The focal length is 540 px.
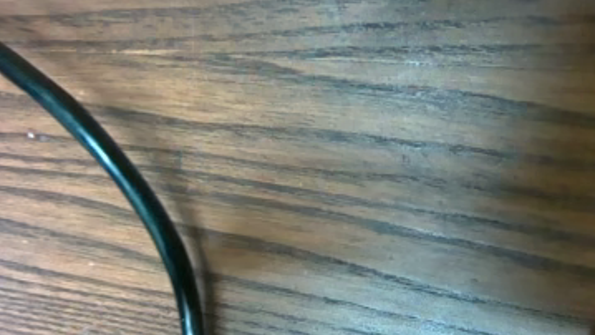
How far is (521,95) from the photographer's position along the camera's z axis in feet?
0.277

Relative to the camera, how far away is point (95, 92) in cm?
11.7

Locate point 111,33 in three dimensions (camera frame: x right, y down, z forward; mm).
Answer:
(-36, -26, 112)

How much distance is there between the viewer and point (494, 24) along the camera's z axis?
0.083 metres

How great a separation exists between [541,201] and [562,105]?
17 millimetres

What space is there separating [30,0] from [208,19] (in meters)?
0.041

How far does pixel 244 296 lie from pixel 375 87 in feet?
0.175

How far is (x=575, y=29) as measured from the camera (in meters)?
0.079

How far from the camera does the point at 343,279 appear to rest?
0.347 feet

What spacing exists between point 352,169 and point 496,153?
0.086 ft

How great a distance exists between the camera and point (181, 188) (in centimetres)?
11.5

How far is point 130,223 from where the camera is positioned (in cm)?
12.3

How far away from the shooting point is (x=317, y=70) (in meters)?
0.097

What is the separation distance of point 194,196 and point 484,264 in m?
0.060

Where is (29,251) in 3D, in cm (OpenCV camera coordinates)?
(-6.4, 2.0, 13.7)

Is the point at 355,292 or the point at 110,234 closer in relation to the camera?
the point at 355,292

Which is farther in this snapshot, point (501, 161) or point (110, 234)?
point (110, 234)

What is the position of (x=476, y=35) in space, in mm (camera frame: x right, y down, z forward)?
(29, -21, 85)

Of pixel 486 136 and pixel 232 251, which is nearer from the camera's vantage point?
pixel 486 136

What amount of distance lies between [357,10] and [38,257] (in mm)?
97

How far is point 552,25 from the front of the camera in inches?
3.15
